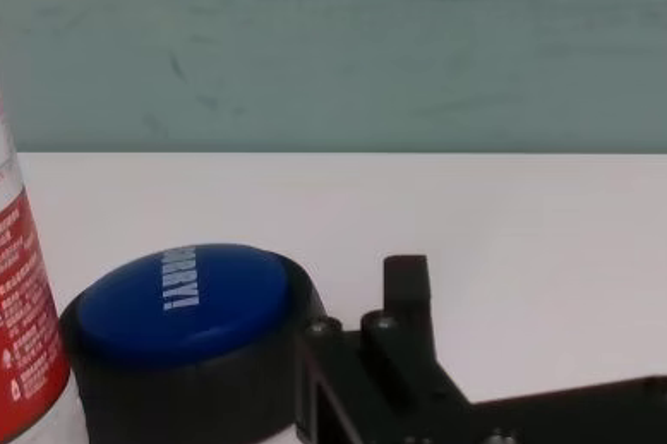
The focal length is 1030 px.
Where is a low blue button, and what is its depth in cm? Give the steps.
Location: (179, 307)
Edges: (79, 327), (286, 285)
Size in the image = √((286 − 79)² + (327 − 285)²) = 211 px
Actual size ≈ 6.1 cm
Depth = focal length × actual size / size in the image = 1030 × 6.1 / 211 = 29.8 cm
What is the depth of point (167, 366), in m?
0.285
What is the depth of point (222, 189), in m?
0.495
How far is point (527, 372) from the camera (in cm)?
32.2
